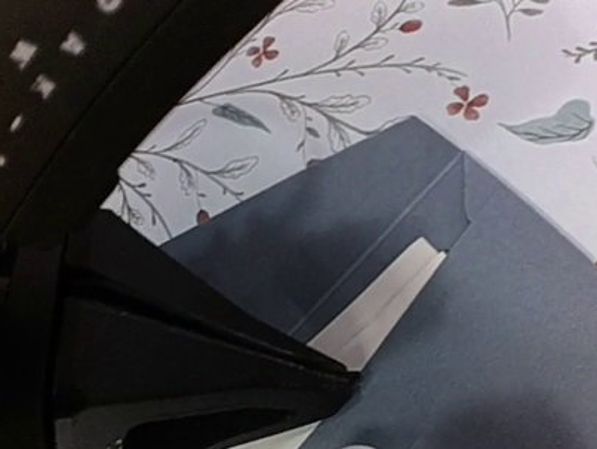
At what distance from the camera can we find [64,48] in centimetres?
4.0

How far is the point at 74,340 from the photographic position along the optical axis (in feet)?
0.263

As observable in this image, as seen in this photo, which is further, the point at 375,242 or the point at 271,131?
the point at 271,131

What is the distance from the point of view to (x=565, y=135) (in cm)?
13.1

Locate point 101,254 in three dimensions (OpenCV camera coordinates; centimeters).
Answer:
(-3.9, 0.5, 9.5)

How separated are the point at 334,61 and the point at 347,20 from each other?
0.019m

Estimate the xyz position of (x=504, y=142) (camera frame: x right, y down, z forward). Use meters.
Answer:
(0.059, -0.025, 0.138)

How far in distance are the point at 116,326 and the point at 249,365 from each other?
31mm

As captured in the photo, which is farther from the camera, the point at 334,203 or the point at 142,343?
the point at 334,203

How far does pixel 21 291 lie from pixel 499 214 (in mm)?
116

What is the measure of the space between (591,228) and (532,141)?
0.102 feet

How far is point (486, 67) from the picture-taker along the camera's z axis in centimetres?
14.8

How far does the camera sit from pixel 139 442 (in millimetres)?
116

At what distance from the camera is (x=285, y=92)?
0.178 metres

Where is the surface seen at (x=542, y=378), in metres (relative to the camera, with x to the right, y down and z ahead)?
(0.062, 0.039, 0.113)

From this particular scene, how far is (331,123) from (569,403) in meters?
0.112

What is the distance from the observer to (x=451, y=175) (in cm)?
14.0

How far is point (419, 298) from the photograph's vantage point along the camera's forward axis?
13.3 centimetres

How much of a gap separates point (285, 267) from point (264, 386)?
5.3 cm

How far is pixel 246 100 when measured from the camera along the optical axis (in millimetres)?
185

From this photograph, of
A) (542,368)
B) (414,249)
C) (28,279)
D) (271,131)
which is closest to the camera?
(28,279)

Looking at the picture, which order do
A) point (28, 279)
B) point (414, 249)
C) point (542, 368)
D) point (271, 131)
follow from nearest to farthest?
point (28, 279)
point (542, 368)
point (414, 249)
point (271, 131)

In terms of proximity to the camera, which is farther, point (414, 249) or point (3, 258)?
point (414, 249)
